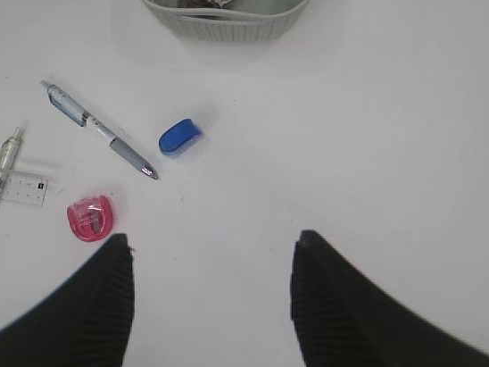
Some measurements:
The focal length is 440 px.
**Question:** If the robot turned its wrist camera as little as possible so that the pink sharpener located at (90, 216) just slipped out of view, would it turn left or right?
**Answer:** right

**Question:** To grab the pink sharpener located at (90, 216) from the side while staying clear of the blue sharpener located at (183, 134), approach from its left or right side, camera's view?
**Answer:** left

